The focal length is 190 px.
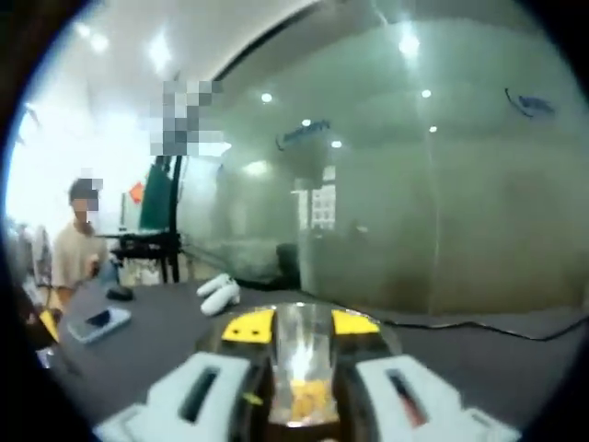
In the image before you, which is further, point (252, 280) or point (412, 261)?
point (252, 280)

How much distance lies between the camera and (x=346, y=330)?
0.083m

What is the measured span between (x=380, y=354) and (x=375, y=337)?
0.015 meters

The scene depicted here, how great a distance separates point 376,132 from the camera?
1.451 feet

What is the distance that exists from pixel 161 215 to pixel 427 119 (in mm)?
978

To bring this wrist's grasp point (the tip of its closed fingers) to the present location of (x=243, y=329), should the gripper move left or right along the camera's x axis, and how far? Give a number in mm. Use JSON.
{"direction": "left", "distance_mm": 41}

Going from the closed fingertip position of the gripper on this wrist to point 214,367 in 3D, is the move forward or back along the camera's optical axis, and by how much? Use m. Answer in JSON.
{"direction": "back", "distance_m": 0.080}

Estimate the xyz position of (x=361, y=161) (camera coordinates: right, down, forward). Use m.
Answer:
(0.153, -0.162, 0.477)

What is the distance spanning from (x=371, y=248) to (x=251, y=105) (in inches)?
34.63

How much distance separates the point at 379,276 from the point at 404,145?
1.086ft

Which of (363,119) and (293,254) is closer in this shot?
(363,119)

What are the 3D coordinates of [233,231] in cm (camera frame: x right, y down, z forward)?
(-33.6, 4.2, 88.9)

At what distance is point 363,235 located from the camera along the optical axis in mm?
478

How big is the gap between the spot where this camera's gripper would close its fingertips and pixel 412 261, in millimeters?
357

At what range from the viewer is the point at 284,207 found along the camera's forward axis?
2.181 feet

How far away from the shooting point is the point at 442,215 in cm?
34.1

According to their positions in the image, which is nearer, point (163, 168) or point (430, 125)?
point (430, 125)

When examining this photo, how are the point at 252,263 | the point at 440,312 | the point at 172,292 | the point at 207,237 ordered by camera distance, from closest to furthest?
the point at 440,312 < the point at 172,292 < the point at 252,263 < the point at 207,237

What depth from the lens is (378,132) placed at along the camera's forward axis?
17.27 inches

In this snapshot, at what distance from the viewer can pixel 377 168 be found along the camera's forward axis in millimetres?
447

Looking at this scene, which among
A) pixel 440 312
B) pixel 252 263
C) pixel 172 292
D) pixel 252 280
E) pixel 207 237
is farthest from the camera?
pixel 207 237

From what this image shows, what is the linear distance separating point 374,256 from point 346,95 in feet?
1.584

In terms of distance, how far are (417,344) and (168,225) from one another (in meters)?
0.930

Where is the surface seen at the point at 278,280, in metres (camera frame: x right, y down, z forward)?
(-0.086, 0.201, 0.650)

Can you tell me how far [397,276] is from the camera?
0.414 meters

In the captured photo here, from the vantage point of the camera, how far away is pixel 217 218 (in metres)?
1.002

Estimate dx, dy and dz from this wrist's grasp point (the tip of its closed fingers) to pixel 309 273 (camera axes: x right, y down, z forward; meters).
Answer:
(0.009, 0.105, 0.475)
